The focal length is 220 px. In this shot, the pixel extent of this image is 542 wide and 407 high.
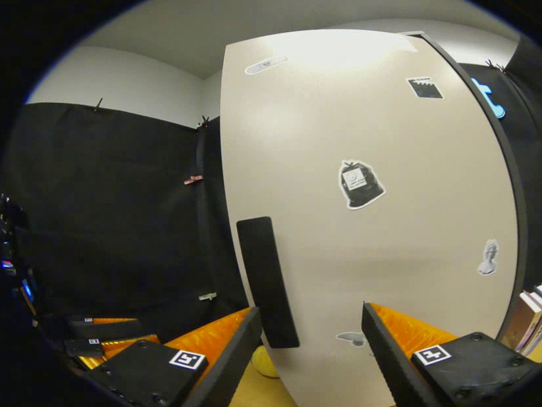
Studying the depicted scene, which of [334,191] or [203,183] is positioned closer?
[334,191]

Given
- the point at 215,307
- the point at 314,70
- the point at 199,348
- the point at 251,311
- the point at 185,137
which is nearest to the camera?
the point at 199,348

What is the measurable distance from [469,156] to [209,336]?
293 mm

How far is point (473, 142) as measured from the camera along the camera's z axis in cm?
14.3

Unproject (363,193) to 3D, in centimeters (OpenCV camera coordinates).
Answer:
(9.8, -1.3, 20.9)

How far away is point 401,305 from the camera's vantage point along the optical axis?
177 millimetres

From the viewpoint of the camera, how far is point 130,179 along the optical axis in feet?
2.92

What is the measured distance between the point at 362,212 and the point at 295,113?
0.17 m

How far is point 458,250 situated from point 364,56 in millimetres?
315

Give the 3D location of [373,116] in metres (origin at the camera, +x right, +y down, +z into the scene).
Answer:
(0.115, -0.119, 0.208)

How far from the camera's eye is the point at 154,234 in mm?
908

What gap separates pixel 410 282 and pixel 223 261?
1031mm

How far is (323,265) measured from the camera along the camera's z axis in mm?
223

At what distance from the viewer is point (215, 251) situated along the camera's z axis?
1115mm

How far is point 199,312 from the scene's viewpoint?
94.8 centimetres

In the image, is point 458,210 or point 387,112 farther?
point 387,112

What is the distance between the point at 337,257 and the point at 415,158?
0.15 meters

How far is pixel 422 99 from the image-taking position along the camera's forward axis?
0.17 m

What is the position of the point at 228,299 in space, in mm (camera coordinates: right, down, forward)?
(-257, 601, 1056)

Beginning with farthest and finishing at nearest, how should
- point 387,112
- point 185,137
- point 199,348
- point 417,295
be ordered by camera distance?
point 185,137, point 387,112, point 417,295, point 199,348

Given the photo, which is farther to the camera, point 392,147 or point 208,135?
point 208,135

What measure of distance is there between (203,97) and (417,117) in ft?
6.29

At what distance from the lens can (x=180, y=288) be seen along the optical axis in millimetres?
934
